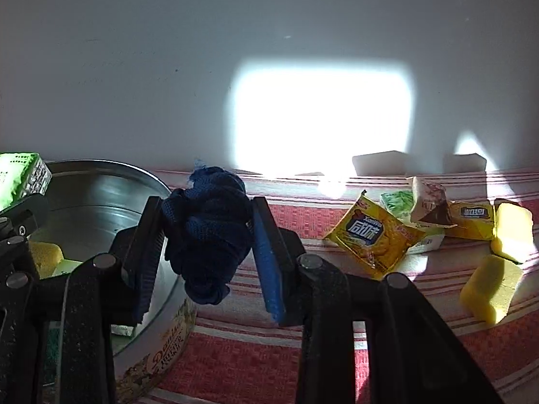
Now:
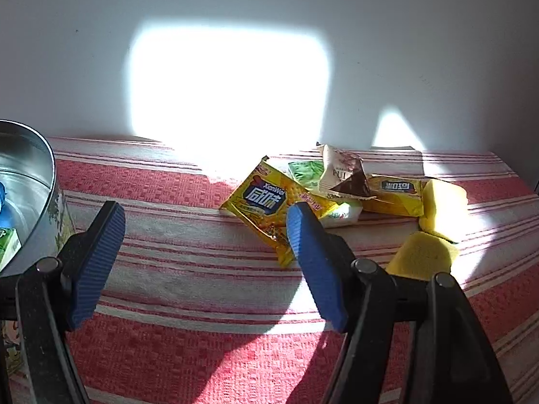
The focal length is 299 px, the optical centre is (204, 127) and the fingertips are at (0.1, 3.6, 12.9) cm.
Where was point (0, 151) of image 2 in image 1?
[106, 189]
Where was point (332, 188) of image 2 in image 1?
[421, 219]
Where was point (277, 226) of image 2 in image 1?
[375, 255]
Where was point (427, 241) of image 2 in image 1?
[496, 263]
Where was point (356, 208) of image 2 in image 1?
[439, 235]
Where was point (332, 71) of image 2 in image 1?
[414, 100]
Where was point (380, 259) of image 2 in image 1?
[457, 280]
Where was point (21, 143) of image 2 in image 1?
[128, 181]
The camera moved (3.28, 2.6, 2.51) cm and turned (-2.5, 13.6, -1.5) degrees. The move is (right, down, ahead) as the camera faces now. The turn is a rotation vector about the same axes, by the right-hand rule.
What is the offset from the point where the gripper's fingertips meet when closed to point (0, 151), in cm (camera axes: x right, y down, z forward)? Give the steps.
Same point in image 1: (106, 189)
Lens distortion: noticeable, but triangulation still works here
Corrected for the turn = (106, 189) rotated by (2.5, -13.6, 1.5) degrees = (19, 178)
Disparity in y = 178 - 151 = 27 px
Pixels from centre = 178 - 127 = 51 px
Depth = (focal length * move down - pixels from centre * move ahead) / disparity = (299 * 2.6 - 51 * 2.51) / 27 = (777.4 - 128.01) / 27 = 649.39 / 27 = 24.1 cm
Right of the camera ≈ -20.0 cm
Down from the camera ≈ 2.4 cm
Offset = (right, down, depth) - fingertips = (-20.0, 2.4, 24.1) - (0.1, 3.6, 12.9) = (-20.1, -1.2, 11.2) cm
Between the fingers? no
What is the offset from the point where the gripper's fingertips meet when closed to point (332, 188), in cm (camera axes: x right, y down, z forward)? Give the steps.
Same point in image 1: (421, 219)
Lens distortion: too large to triangulate
Depth by eye ≈ 21.3 cm
Right of the camera ≈ 9.9 cm
Down from the camera ≈ 4.8 cm
Offset = (right, down, depth) - fingertips = (9.9, 4.8, 21.3) - (0.1, 3.6, 12.9) = (9.8, 1.2, 8.4) cm
Between the fingers? no
